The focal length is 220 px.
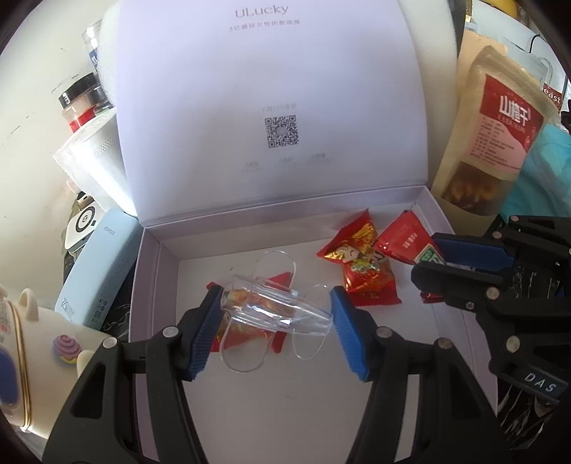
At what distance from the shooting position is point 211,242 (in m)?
0.163

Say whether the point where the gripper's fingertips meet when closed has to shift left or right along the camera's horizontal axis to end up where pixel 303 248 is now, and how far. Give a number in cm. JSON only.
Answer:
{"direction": "right", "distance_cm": 2.1}

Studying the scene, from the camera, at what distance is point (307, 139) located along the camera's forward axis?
0.123 meters

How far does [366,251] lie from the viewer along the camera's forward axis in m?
0.142

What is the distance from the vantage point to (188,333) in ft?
0.240

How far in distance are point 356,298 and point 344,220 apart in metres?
0.059

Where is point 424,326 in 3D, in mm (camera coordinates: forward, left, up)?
(132, -116, -76)

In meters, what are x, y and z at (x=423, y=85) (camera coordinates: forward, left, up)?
(0.112, -0.110, 0.110)

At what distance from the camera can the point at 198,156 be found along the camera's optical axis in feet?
0.402

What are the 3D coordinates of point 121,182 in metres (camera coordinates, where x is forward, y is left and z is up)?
(0.146, 0.130, 0.039)

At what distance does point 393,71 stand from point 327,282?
0.163 m

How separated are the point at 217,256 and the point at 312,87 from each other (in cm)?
14.8

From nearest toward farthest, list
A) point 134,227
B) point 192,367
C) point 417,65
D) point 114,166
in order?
1. point 192,367
2. point 417,65
3. point 114,166
4. point 134,227

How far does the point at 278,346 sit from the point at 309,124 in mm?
146

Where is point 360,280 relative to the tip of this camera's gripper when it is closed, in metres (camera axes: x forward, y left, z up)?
(0.008, -0.056, 0.001)

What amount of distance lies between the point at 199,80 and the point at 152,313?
0.153 m

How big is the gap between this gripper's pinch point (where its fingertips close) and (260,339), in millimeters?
47

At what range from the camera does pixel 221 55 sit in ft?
0.320

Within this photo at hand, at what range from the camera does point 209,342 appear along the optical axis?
83 mm

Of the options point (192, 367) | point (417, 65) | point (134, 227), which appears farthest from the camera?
point (134, 227)

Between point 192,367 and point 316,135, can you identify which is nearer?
point 192,367

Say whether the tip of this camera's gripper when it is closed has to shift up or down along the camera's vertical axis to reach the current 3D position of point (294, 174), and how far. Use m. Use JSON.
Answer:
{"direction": "up", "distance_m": 0.069}

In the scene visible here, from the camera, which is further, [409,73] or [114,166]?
[114,166]

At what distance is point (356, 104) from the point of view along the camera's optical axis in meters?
0.115

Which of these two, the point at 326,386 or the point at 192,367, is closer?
the point at 192,367

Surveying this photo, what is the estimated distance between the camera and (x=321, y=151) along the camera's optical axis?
5.01 inches

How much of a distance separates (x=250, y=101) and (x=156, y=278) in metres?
0.135
